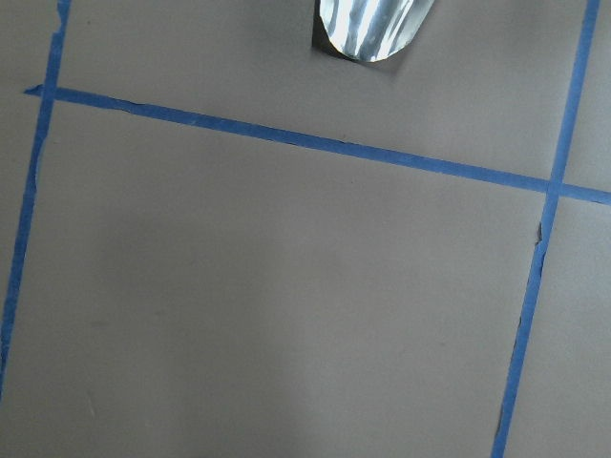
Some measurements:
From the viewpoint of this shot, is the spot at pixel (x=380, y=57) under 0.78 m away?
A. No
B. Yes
B
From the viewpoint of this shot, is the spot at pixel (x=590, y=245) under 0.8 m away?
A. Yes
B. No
A
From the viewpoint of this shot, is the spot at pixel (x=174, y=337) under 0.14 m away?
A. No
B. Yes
A
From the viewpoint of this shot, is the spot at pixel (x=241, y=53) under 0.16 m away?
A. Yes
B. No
B
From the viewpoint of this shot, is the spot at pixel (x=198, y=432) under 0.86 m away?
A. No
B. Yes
B
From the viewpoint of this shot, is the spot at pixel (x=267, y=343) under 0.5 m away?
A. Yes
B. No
A
